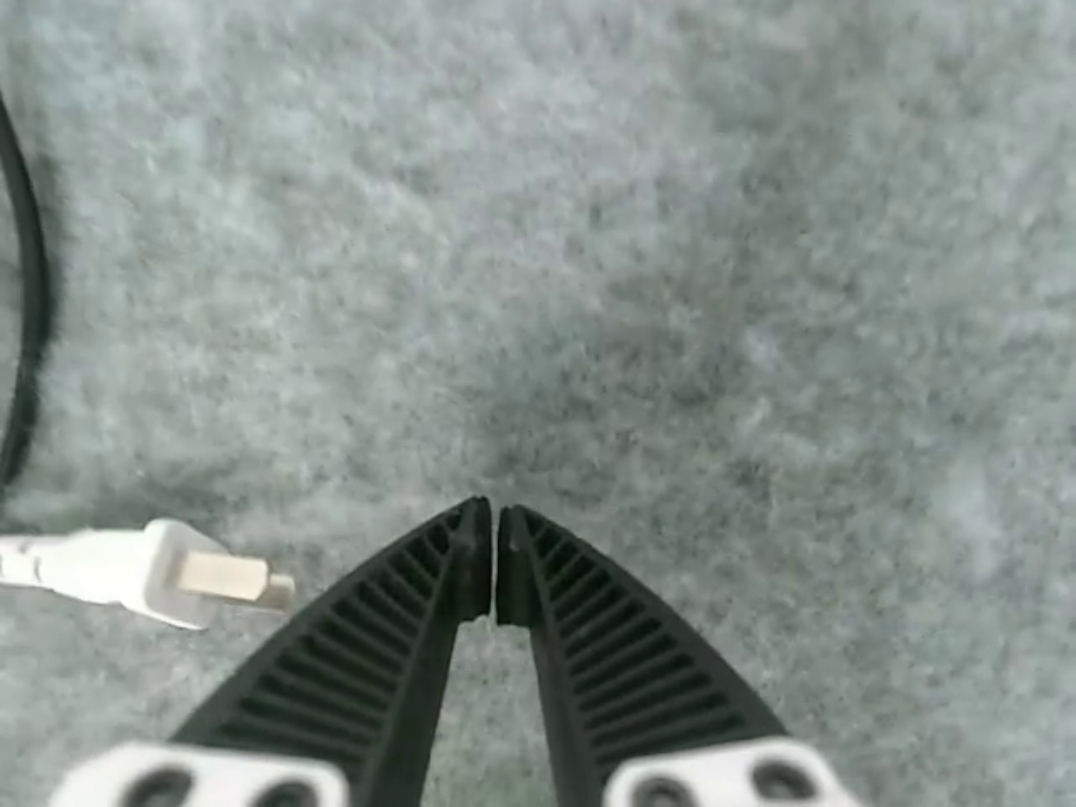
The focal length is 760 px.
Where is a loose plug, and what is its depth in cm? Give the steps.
Position in the image: (160, 574)
Edges: (134, 613), (157, 519)
Span in the image = sqrt((157 - 134)^2 + (613 - 519)^2) = 97 px
True span: about 1.5 cm
Distance = focal length * true span / span in the image = 760 * 1.5 / 97 = 11.8 cm
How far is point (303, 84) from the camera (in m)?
0.133
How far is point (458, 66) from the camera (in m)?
0.133
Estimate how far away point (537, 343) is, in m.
0.137
